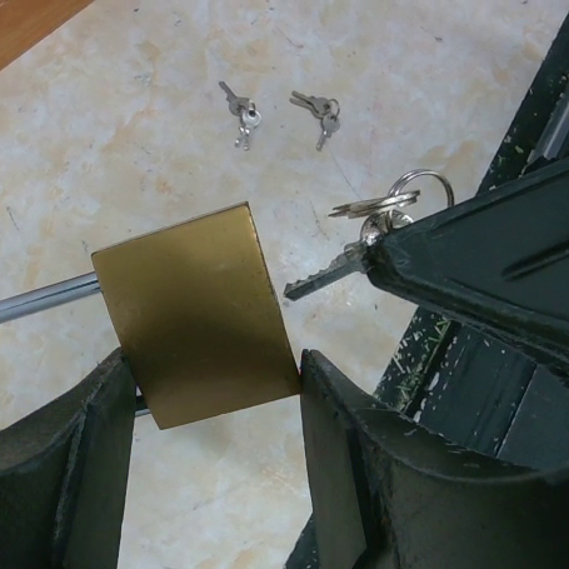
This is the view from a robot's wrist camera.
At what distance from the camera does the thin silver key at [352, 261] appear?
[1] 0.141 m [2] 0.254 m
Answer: 1
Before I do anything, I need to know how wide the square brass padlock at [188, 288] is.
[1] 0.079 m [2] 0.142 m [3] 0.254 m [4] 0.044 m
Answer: 4
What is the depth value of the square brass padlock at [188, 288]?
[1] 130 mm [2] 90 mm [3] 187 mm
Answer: 1
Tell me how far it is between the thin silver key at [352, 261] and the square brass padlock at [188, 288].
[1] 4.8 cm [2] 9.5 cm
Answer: 1
